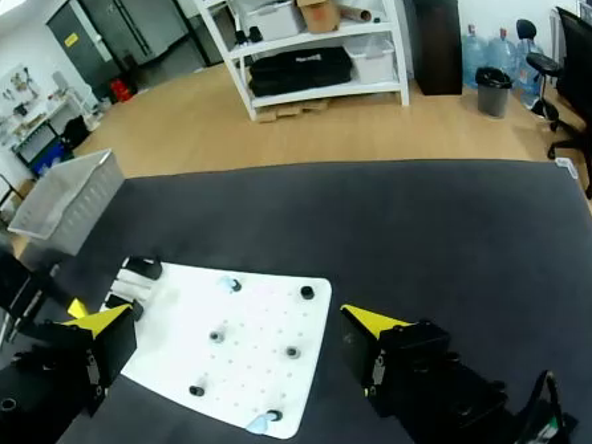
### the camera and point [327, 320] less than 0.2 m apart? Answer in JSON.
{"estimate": false}

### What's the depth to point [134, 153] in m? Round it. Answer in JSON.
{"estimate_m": 2.3}

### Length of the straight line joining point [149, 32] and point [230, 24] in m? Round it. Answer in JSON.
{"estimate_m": 1.4}

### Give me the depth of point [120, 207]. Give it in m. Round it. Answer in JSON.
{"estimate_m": 0.5}

